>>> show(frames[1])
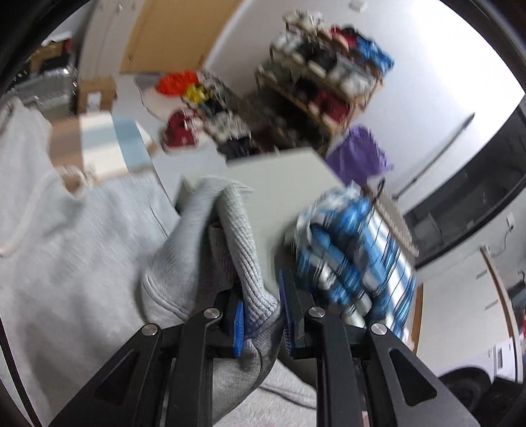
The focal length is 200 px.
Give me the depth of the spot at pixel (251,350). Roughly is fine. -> It's roughly 9 cm from the lens.
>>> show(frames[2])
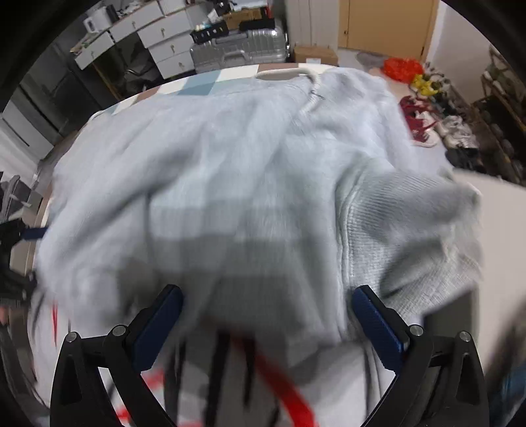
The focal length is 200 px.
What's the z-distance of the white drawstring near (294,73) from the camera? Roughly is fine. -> Around 20 cm.
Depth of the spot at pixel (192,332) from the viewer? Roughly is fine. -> About 10 cm.
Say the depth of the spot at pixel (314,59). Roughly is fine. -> Close to 77 cm.
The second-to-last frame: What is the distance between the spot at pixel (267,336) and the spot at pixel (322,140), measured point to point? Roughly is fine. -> Looks like 119 cm.
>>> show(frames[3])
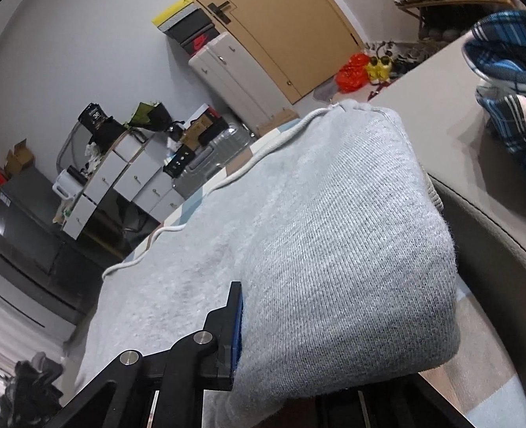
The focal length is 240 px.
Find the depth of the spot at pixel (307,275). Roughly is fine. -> Somewhere near 9 cm.
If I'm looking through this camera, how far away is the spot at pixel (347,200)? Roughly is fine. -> 10 cm, roughly.
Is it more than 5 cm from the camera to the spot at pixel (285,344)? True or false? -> true
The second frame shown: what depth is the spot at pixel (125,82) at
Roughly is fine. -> Approximately 100 cm.
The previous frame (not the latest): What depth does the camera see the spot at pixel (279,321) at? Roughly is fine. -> The depth is 9 cm.
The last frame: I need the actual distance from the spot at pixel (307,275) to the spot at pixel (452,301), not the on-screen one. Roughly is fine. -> Around 5 cm, point to point.
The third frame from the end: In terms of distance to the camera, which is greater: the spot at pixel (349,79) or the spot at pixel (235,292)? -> That's the spot at pixel (349,79).
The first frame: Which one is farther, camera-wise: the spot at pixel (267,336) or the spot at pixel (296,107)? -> The spot at pixel (296,107).
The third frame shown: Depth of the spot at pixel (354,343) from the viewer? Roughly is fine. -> Roughly 6 cm from the viewpoint.
